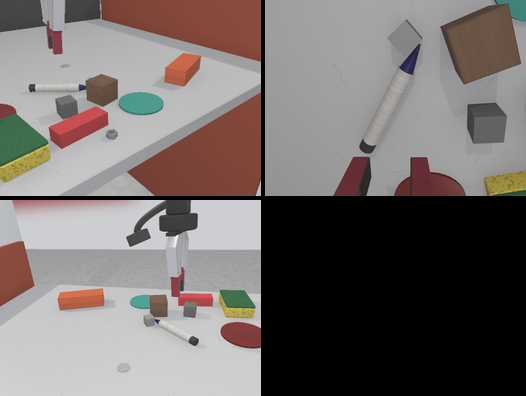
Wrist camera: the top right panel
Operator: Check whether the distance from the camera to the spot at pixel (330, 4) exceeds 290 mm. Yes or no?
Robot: no
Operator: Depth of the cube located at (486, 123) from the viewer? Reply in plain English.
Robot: The camera is 177 mm from the cube located at (486, 123).
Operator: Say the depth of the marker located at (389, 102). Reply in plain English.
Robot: 193 mm or so.
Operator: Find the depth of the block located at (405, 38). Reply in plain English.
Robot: Roughly 164 mm from the viewpoint.
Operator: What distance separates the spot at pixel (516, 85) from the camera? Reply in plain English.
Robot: Around 189 mm.
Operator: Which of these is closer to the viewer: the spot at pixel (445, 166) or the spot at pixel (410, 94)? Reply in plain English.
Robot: It's the spot at pixel (410, 94).
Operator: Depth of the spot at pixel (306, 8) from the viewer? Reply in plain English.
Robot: About 185 mm.
